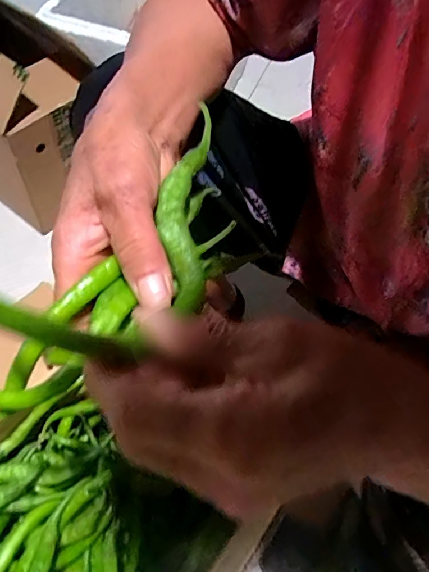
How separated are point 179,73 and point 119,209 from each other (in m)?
0.141

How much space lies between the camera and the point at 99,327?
202 millimetres

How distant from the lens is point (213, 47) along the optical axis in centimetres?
34.6

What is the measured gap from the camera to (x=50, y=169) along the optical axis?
0.758m

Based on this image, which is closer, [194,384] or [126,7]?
[194,384]

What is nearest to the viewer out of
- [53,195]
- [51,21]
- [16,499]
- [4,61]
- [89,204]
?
[89,204]

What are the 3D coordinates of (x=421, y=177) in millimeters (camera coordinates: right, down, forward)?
(136, -71, 289)

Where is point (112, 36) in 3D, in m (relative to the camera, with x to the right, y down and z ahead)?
(-0.210, -0.512, 0.905)

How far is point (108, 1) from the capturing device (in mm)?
1258

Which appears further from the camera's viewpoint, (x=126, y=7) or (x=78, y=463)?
(x=126, y=7)

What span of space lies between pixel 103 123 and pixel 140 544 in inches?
11.85

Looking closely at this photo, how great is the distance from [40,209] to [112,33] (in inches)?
16.04

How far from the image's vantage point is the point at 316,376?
162 mm

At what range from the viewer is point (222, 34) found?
13.90 inches

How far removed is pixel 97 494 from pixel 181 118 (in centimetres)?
27.5

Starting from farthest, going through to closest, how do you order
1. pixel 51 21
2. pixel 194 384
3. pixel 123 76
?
pixel 51 21
pixel 123 76
pixel 194 384

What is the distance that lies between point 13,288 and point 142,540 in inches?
27.33

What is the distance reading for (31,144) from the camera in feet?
2.269

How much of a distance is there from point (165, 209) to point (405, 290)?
0.729 feet

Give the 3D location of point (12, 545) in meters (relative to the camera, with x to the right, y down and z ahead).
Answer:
(-0.146, 0.187, 0.319)

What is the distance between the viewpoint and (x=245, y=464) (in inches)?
5.83

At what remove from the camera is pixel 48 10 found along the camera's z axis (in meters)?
0.919

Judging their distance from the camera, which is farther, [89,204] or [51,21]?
[51,21]
